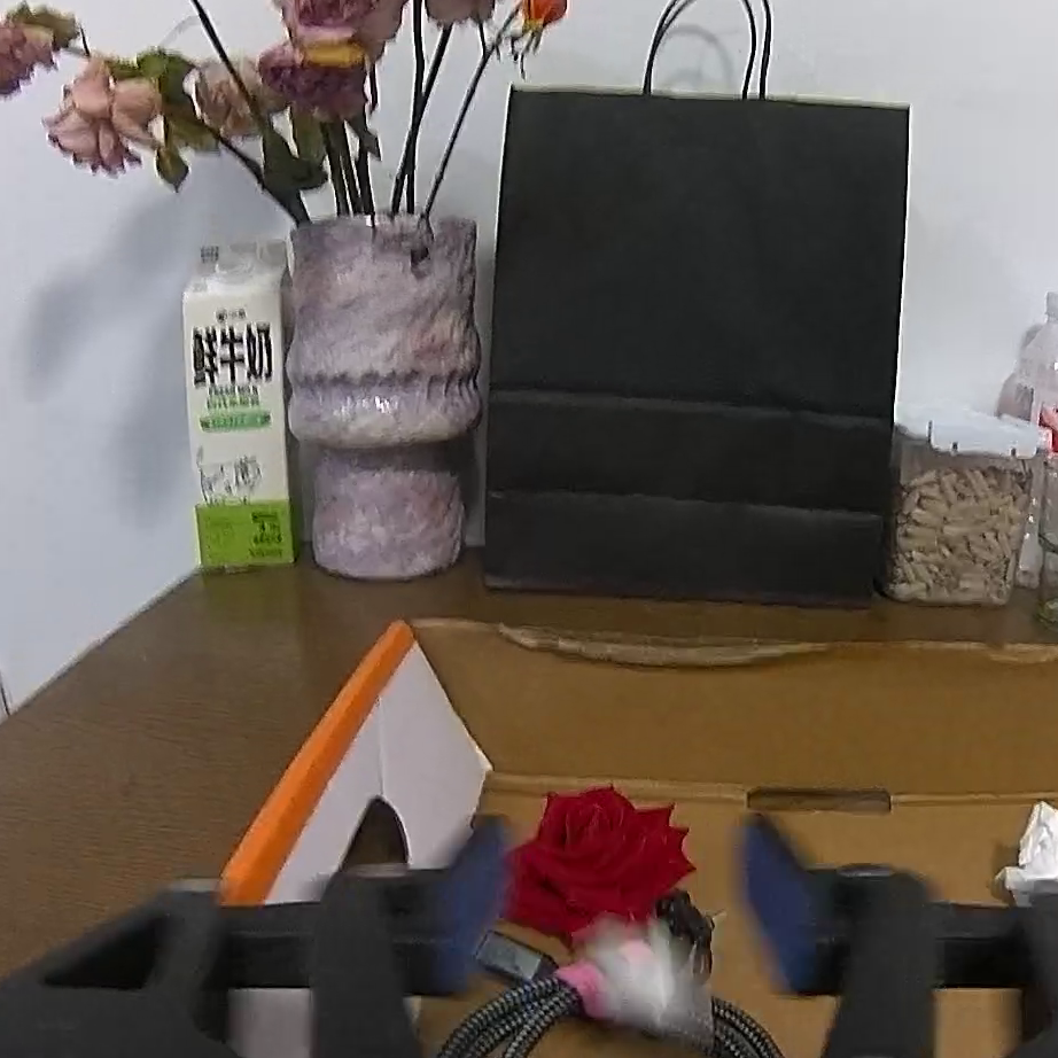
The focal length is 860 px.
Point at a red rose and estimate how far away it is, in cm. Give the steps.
Location: (597, 855)
Endpoints: (525, 843), (670, 889)
Span in the image = sqrt((670 - 525)**2 + (889 - 843)**2) = 152 px
Real span ~ 4.7 cm
Distance from the camera = focal length * real span / span in the image = 860 * 4.7 / 152 = 26.6 cm
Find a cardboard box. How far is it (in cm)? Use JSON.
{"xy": [916, 756], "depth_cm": 32.8}
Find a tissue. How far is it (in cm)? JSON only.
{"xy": [1056, 860], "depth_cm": 26.2}
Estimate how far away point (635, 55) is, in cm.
52.5
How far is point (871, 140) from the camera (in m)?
0.446
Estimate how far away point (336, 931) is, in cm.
8.5
